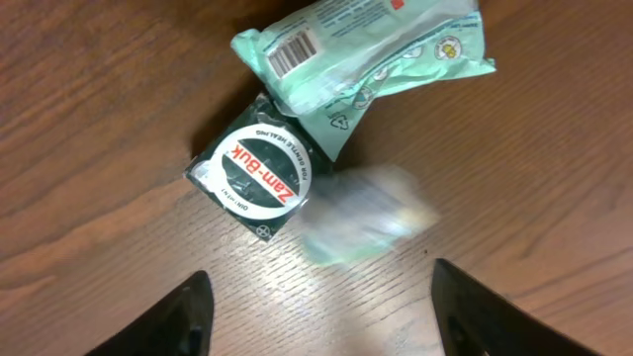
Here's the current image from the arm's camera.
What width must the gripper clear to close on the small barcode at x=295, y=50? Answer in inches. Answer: 0.5 in
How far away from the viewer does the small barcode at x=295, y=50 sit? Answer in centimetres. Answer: 15.4 cm
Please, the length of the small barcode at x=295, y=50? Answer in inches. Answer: 0.9 in
